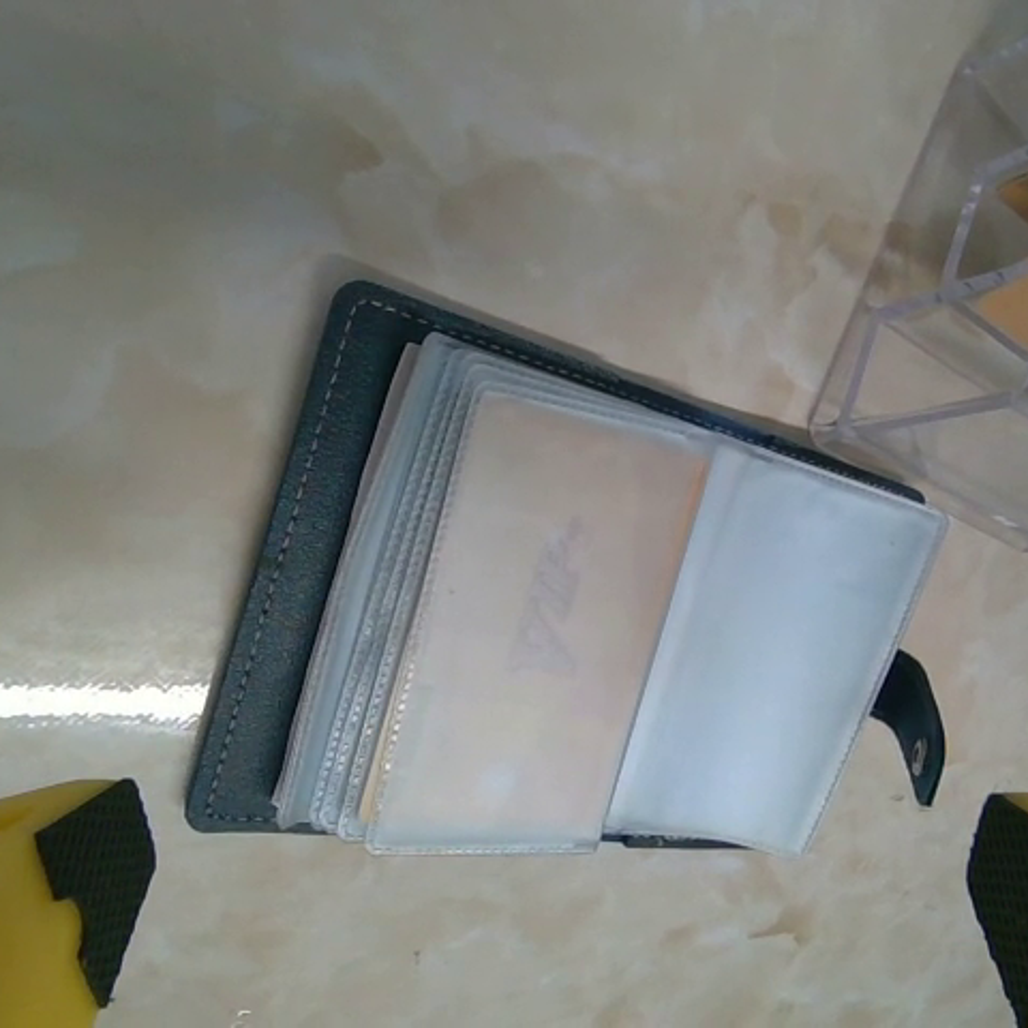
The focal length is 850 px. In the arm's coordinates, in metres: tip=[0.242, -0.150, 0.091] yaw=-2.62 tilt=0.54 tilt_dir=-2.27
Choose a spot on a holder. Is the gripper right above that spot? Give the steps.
Holder: at (281, 620)
Where the gripper would land: (370, 620)
Gap right in the image ≈ -0.014 m
Gap up in the image ≈ 0.000 m
Image right, in the arm's axes = (cos(yaw), sin(yaw)) = (cos(-2.62), sin(-2.62)) = (-0.867, -0.498)
Image up, in the arm's axes = (-sin(yaw), cos(yaw)) = (0.498, -0.867)
Move = gap right × image right + gap up × image up = -0.014 × (-0.867, -0.498) + 0.000 × (0.498, -0.867) = (0.012, 0.007) m
Goal = tip + move = (0.242, -0.150) + (0.012, 0.007) = (0.254, -0.143) m
Distance to move = √(0.012² + 0.007²) = 0.014 m
Lined up (within 0.02 m)? 0.014 < 0.02, so yes
